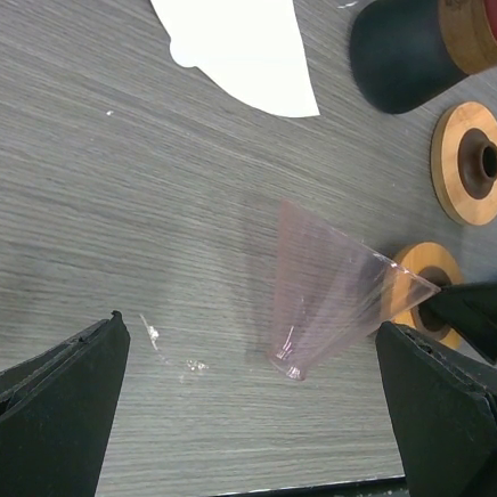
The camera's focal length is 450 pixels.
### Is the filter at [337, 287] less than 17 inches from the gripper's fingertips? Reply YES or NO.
YES

